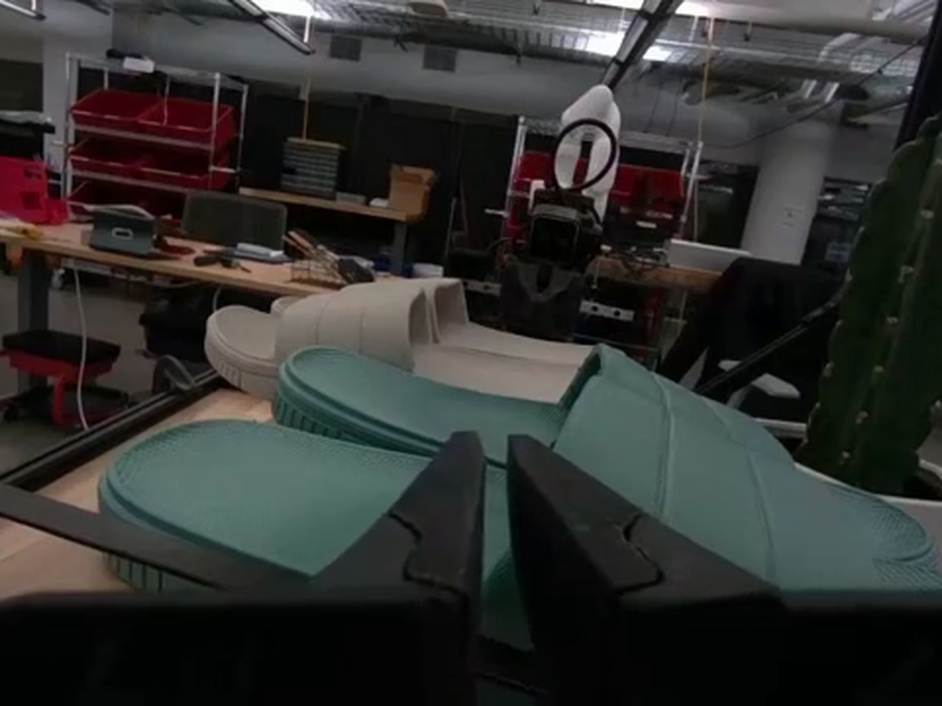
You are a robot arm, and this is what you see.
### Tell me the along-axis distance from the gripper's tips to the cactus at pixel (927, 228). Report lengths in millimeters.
291 mm

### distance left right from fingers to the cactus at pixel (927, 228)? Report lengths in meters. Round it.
Right: 0.29 m

